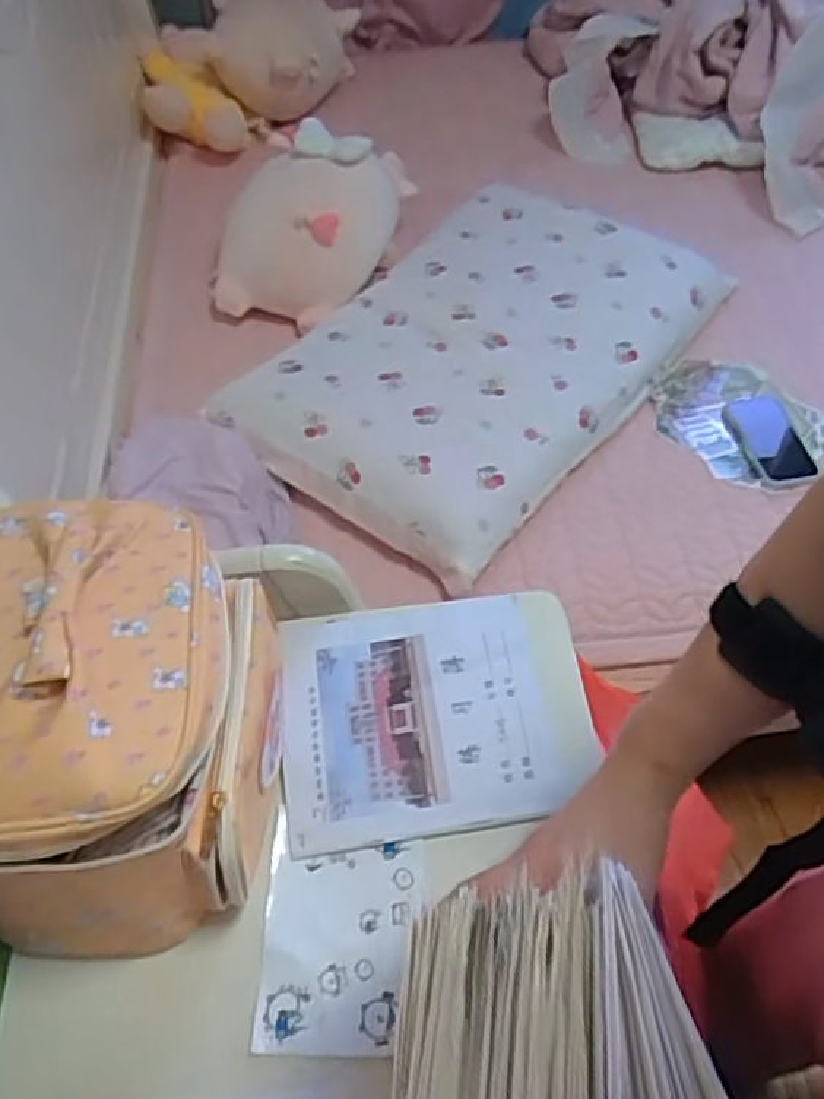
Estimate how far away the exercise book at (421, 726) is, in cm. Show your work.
Endpoints: (283, 743), (588, 705)
True size ≈ 22.6 cm
Size in the image = √((588 - 283)² + (743 - 705)²) = 307 px
Focal length ≈ 840 px
Distance from the camera = focal length × true size / size in the image = 840 × 22.6 / 307 = 61.8 cm
